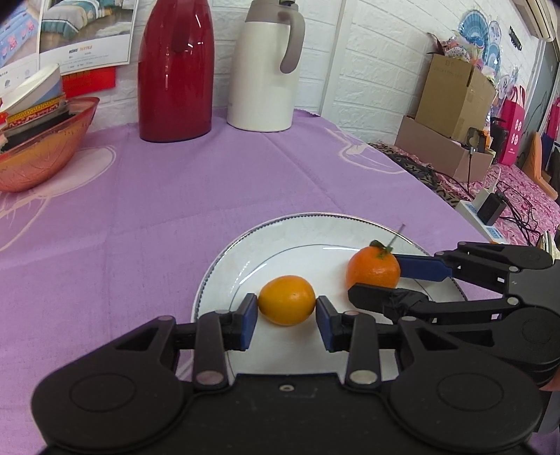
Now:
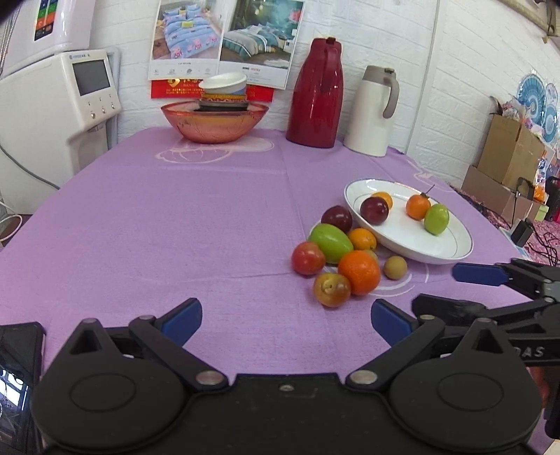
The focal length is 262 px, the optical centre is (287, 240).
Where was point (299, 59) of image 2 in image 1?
[148, 14]
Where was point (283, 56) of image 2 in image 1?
[123, 16]
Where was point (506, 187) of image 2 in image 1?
[455, 142]
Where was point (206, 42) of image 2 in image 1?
[22, 34]
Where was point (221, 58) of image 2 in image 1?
[41, 50]
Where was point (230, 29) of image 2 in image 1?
[51, 5]
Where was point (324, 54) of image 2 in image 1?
out of view
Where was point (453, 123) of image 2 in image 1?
[382, 67]
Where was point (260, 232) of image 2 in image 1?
out of view
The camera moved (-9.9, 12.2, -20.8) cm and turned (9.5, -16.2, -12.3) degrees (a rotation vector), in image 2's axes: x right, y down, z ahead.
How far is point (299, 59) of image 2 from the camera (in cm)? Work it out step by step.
Same point in image 1: (148, 14)
Lens distortion: too large to triangulate
Depth ≈ 59.5 cm
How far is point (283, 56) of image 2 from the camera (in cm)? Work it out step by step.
Same point in image 1: (123, 16)
Lens distortion: too large to triangulate
Depth ≈ 57.3 cm
